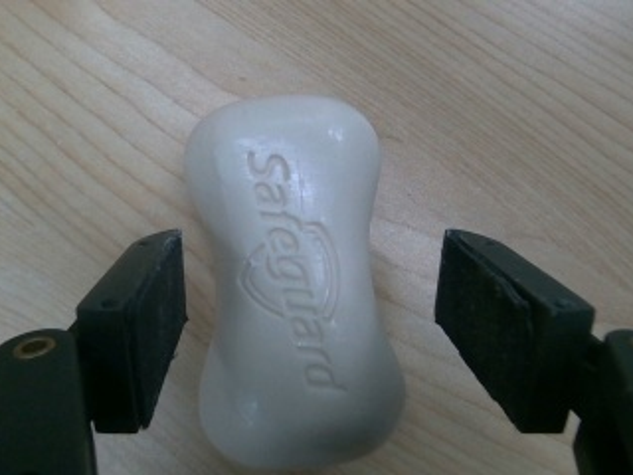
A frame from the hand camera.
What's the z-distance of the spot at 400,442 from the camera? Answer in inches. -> 5.0 in.
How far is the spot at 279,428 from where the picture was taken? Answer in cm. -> 9.6 cm.
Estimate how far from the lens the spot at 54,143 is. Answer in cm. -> 12.4 cm.
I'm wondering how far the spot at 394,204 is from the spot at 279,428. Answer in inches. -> 2.8 in.
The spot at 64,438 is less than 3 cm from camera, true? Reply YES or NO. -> NO.
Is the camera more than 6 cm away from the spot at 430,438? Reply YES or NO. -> YES.
